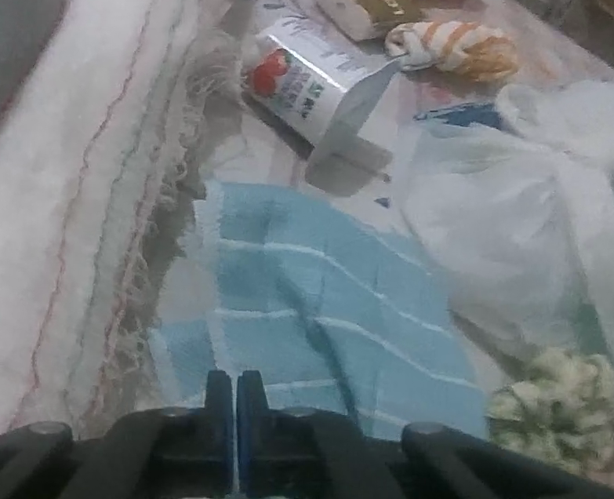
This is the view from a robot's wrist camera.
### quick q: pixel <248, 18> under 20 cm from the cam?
No

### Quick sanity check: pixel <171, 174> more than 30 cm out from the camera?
No

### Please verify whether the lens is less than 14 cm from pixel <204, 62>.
No

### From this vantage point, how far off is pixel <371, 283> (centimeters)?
25.2 cm

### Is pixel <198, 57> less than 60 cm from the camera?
Yes

